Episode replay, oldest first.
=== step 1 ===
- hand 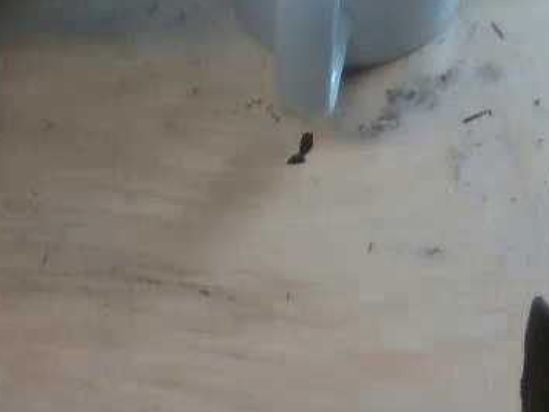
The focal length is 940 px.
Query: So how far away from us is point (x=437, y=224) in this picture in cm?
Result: Somewhere near 28.5 cm.
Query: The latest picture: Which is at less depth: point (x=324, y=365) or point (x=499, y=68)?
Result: Should be point (x=324, y=365).
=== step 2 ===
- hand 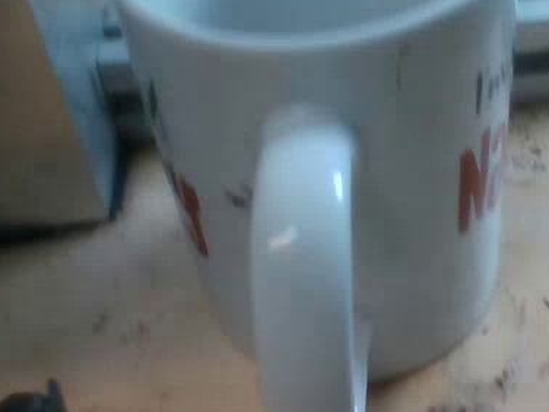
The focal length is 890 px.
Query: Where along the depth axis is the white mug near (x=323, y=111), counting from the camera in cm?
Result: Looks like 16.0 cm.
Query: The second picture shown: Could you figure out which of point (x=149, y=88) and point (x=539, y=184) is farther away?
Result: Point (x=539, y=184) lies farther out.
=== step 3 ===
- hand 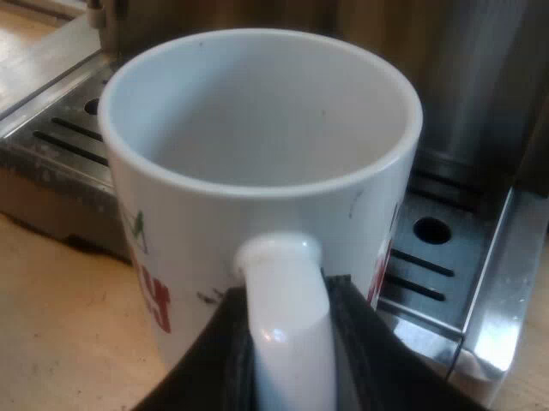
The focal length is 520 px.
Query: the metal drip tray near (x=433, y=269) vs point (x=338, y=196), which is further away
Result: I'd go with the metal drip tray near (x=433, y=269).
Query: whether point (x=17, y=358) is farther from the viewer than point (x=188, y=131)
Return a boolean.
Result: true
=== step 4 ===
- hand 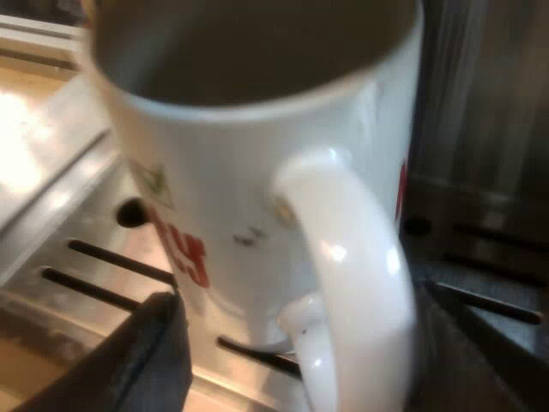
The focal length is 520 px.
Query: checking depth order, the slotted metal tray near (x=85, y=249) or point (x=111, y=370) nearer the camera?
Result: Point (x=111, y=370) is closest.
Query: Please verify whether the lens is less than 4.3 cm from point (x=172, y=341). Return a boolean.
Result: false
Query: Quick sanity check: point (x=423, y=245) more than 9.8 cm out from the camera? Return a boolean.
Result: true
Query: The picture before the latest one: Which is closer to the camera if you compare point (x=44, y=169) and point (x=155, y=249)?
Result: Point (x=155, y=249) is closer.
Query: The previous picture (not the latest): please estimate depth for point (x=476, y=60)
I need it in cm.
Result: 26.9 cm, roughly.
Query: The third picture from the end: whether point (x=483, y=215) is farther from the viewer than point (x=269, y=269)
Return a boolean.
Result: true
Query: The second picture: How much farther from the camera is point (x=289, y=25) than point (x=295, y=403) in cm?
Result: Point (x=289, y=25) is 7.1 cm farther back.
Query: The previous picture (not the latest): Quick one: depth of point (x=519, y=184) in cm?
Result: About 29.8 cm from the camera.
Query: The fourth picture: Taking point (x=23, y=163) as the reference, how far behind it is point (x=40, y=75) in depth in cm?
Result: My estimate is 14.9 cm.
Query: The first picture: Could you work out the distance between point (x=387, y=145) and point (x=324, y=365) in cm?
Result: ~7.8 cm
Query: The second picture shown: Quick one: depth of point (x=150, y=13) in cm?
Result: Maybe 16.1 cm.
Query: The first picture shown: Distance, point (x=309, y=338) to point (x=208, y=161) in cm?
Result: Around 7.1 cm.
